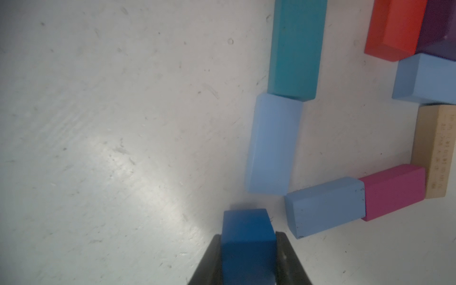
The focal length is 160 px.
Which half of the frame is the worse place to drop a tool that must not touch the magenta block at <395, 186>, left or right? right
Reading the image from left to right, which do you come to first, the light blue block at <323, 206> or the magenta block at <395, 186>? the light blue block
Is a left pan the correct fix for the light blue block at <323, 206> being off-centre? no
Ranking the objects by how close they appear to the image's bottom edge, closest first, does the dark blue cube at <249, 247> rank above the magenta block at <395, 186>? yes
